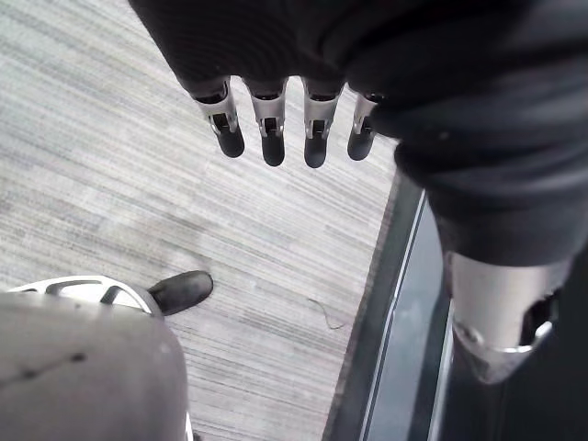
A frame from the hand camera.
distance from camera to the point at (4, 128) (m)? Roughly is fine. Answer in JSON.
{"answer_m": 0.50}
Let me know the depth of the point at (14, 222). [m] Roughly is fine. Answer in JSON.
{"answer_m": 0.49}
Is the point at (473, 285) located more distant from the camera compared to the point at (169, 310)? Answer in JSON.
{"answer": false}
What is the distance between the camera and the point at (404, 367) (m)? Roughly is fine. Answer in JSON.
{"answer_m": 0.56}
What distance is the point at (245, 234) from the camera at (m)? Roughly is fine. Answer in JSON.
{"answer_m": 0.63}
